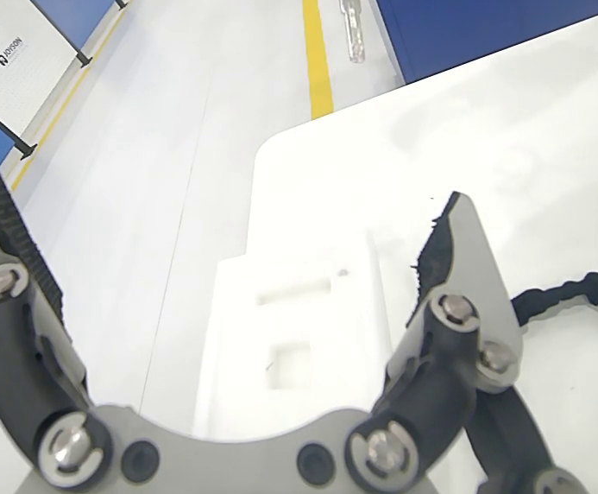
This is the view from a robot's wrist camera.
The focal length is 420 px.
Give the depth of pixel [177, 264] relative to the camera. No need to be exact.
155 centimeters
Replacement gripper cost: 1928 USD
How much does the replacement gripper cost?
The replacement gripper costs 1928 USD.
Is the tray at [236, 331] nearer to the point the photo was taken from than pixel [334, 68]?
Yes
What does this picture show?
It shows a robotic gripper with open jaws above a white molded piece with recesses, next to a white surface in an indoor space with a pale floor.
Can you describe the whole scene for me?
A grey and black gripper reaches in from the bottom of the view, with a white recessed piece between its open jaws and a white rounded-corner surface beyond it. The pale floor has yellow lines on it, and there are white and blue panels at the upper left. A blue area and a clear or silvery object on the floor appear near the top, and a black cable-like strip lies at the right.
